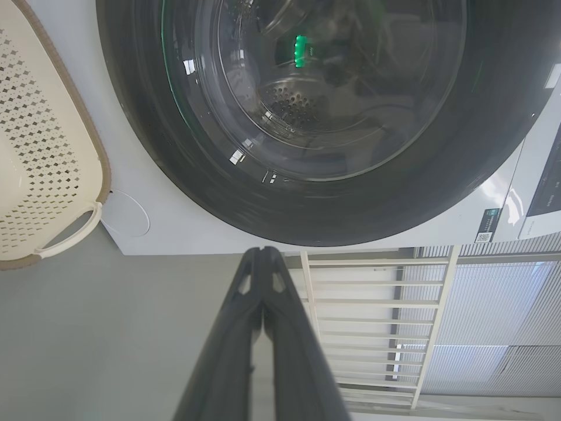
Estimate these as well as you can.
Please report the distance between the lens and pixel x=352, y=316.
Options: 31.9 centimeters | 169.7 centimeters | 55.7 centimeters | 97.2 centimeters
169.7 centimeters

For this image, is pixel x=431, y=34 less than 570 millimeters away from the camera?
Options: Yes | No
Yes

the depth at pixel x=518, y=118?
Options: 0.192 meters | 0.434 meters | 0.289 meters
0.289 meters

